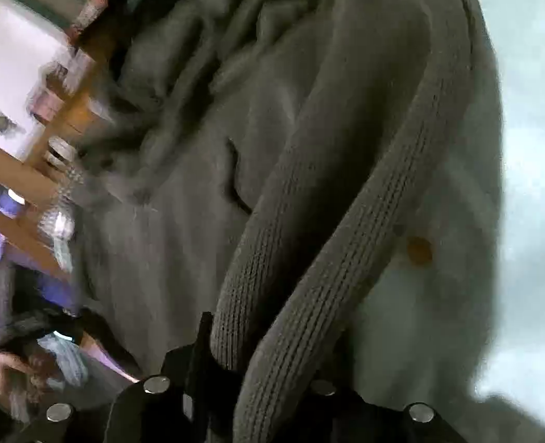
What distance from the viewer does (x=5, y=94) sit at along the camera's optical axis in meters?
1.579

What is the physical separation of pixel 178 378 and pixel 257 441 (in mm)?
28

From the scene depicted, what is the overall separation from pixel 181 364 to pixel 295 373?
3.8 cm

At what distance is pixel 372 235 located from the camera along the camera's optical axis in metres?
0.068

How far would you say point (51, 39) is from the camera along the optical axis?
1715 millimetres

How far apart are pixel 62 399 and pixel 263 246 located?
0.434 metres

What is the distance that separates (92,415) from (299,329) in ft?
0.180

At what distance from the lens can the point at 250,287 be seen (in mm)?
82

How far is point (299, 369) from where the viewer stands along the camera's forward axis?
64mm

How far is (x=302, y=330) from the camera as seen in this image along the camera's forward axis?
6.5 centimetres

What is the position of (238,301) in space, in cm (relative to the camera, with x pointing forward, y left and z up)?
(8.3, 0.9, -2.1)

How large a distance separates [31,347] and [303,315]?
1.397 ft

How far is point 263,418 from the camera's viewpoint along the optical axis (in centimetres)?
6.3

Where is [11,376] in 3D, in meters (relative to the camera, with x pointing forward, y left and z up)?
(0.278, 0.341, -0.198)

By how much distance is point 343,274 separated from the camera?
6.7cm

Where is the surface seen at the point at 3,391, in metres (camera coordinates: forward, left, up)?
(0.261, 0.348, -0.217)

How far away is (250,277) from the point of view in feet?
0.272

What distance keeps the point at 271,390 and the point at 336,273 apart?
29 millimetres
